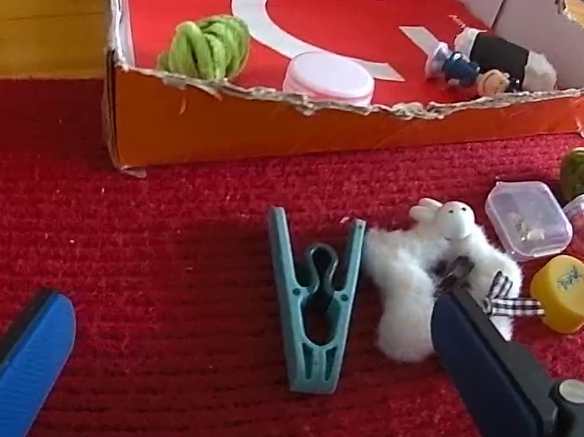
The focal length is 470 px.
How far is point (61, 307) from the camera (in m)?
0.098
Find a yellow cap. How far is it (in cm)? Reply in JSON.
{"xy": [568, 291], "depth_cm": 14.0}
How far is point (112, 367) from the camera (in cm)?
11.7
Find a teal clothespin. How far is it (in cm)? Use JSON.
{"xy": [312, 307], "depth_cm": 13.5}
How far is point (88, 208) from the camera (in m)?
0.154
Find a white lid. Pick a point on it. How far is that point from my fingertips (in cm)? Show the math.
Where the fingertips would meet: pixel (251, 285), depth ~ 13.1 cm
White lid: pixel (328, 82), depth ~ 19.0 cm
Ahead = object depth - fingertip depth = 19.0 - 13.1 = 5.9 cm
Right of the fingertips ~ 3.2 cm
Down from the fingertips ~ -6.9 cm
Distance = sqrt(ahead**2 + right**2 + down**2) = sqrt(5.9**2 + 3.2**2 + (-6.9)**2) = 9.6 cm
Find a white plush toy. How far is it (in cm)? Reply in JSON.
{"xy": [412, 284], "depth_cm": 13.5}
